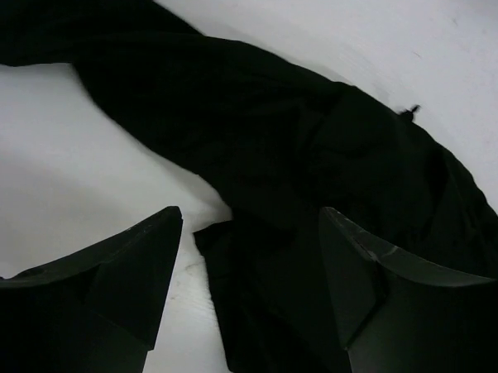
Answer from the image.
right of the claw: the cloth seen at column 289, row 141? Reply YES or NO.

YES

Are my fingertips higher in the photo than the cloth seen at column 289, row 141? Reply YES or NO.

NO.

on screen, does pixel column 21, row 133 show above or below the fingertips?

Pixel column 21, row 133 appears above the fingertips in the image.

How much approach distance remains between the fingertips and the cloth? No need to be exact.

The axial distance from the jaws to the cloth is 137 mm.

